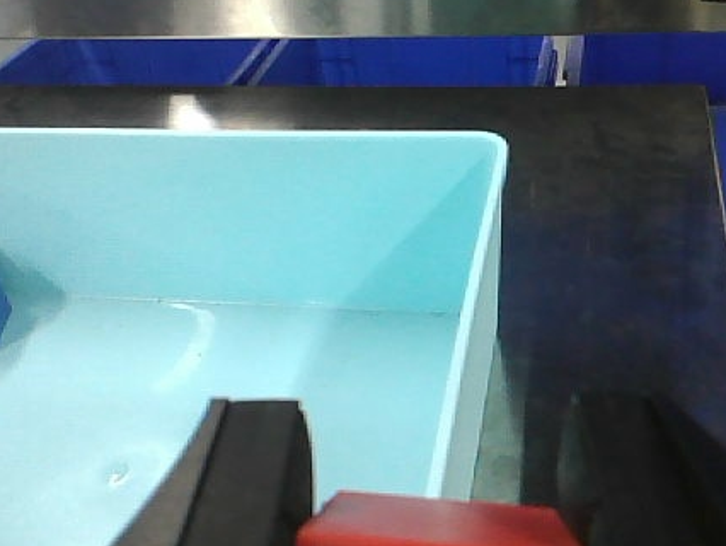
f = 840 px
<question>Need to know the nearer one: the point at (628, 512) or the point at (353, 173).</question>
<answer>The point at (628, 512) is in front.</answer>
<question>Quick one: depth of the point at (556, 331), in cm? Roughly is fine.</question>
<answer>Depth: 41 cm.</answer>
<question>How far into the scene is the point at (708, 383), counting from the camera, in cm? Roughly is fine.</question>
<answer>Around 37 cm.</answer>
